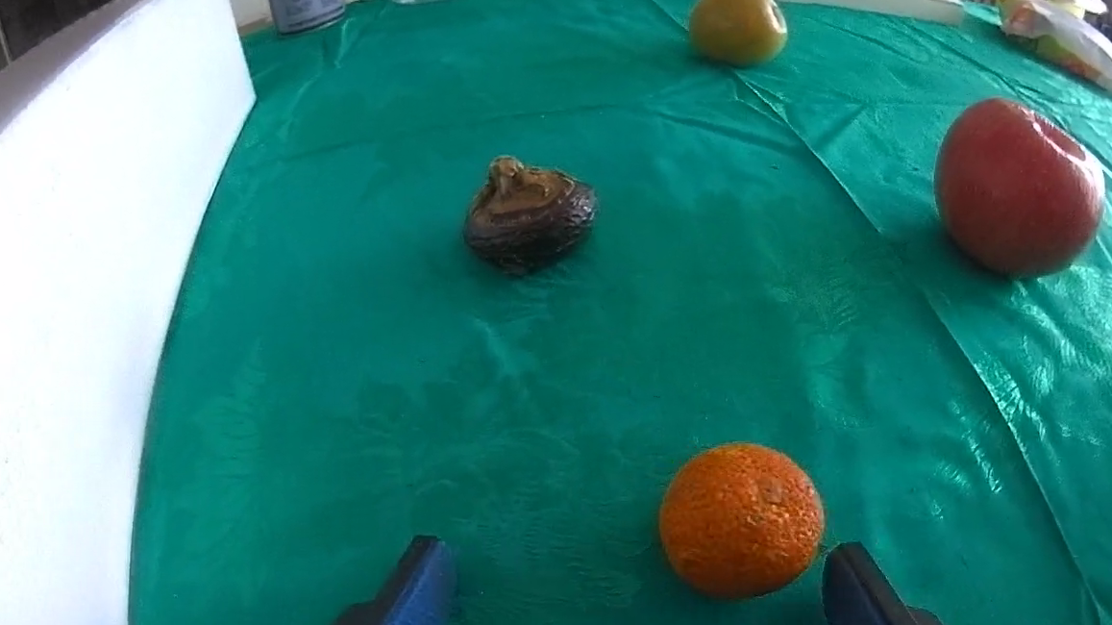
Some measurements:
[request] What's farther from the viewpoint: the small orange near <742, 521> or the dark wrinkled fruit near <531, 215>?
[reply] The dark wrinkled fruit
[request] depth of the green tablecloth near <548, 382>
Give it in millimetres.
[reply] 151 mm
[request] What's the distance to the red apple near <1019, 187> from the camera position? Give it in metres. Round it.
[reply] 0.16 m
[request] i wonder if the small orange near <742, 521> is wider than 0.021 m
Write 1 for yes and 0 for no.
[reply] 1
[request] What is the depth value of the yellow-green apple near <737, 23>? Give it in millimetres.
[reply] 257 mm
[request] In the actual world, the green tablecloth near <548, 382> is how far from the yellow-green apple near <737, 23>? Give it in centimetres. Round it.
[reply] 23 cm
